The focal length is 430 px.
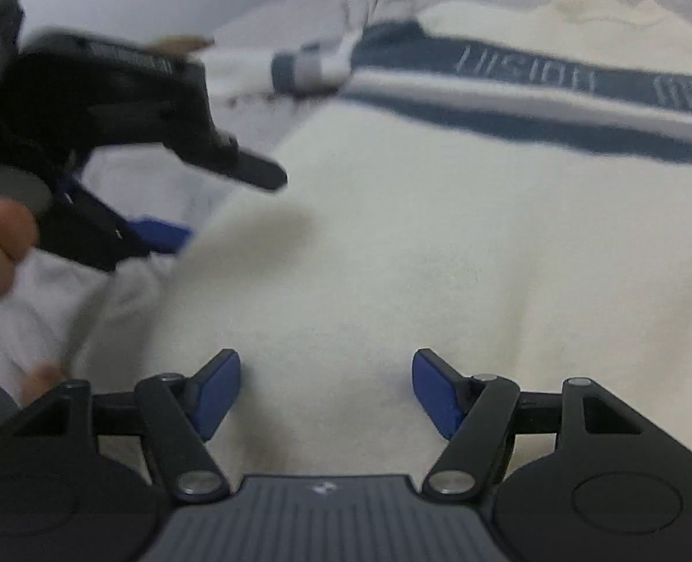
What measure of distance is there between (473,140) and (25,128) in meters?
0.25

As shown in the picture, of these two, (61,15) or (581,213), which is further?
(61,15)

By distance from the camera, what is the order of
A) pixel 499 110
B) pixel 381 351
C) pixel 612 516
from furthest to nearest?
1. pixel 499 110
2. pixel 381 351
3. pixel 612 516

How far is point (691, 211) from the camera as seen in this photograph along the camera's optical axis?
18.1cm

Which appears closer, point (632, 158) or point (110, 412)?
point (110, 412)

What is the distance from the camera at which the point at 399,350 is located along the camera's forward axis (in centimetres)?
17.4

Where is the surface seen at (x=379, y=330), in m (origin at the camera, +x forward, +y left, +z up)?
(0.182, -0.014, -0.021)

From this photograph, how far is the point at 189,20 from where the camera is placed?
175.9cm

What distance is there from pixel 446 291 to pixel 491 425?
11.9 cm

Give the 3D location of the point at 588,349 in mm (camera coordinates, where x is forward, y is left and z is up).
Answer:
(160, -101, -29)

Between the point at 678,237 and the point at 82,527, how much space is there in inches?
9.81

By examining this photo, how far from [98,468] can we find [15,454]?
0.054 feet

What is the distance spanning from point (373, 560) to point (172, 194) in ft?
1.31

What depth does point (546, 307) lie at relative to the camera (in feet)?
0.59

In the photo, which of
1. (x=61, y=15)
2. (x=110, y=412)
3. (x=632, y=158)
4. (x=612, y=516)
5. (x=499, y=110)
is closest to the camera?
(x=612, y=516)

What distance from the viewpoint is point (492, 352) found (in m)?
0.17

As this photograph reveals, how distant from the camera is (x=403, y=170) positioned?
10.14 inches

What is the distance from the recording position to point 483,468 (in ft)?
0.21

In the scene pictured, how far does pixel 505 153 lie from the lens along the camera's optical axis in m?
0.25

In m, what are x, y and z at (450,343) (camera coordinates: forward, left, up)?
(0.175, -0.043, -0.026)

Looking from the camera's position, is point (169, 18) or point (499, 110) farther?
point (169, 18)

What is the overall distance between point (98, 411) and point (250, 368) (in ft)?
0.33

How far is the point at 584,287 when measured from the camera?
179 mm
